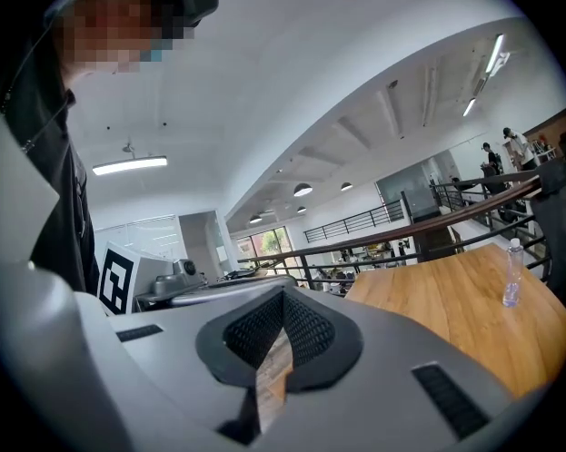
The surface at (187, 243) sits 4236 mm from the camera.
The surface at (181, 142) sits 2157 mm from the camera.
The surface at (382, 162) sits 4858 mm from the camera.
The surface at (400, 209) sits 4897 mm from the camera.
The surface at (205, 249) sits 4624 mm from the camera.
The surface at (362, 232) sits 6125 mm from the camera.
